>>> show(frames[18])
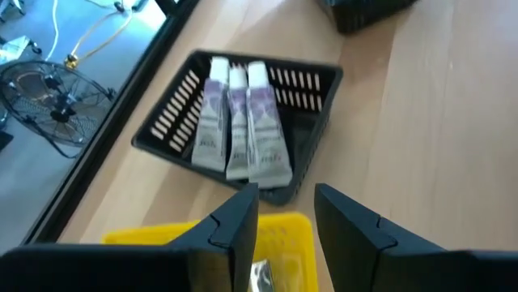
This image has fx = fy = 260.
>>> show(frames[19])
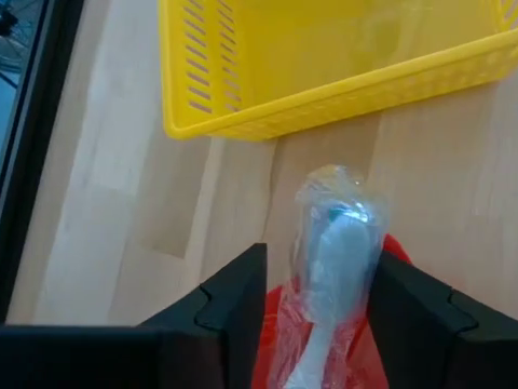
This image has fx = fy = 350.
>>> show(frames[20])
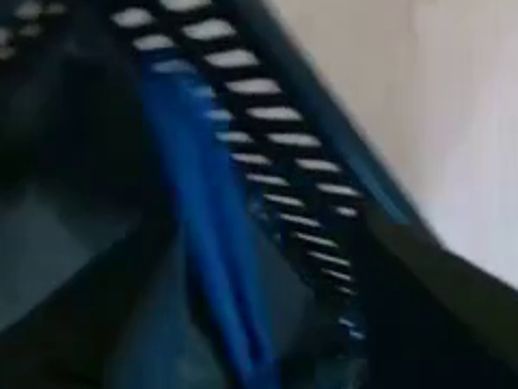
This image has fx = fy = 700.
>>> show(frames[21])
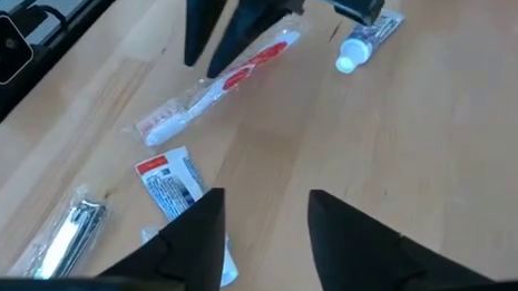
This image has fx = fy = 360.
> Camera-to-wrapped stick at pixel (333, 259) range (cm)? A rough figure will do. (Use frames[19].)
The camera is 10 centimetres from the wrapped stick at pixel (333, 259).
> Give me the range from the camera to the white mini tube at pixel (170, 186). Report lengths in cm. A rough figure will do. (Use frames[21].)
23 centimetres from the camera.
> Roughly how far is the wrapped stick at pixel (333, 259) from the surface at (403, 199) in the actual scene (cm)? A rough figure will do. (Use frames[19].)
Around 8 centimetres, point to point.
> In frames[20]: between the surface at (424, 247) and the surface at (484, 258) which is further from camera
The surface at (484, 258) sits farther back.
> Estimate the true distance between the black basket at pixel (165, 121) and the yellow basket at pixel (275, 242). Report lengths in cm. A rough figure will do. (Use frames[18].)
The distance is about 15 centimetres.
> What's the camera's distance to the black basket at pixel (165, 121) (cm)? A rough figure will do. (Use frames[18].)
Its depth is about 25 centimetres.
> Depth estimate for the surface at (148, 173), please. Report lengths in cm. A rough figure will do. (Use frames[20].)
Estimated at 16 centimetres.
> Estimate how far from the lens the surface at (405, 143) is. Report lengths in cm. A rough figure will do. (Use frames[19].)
16 centimetres from the camera.
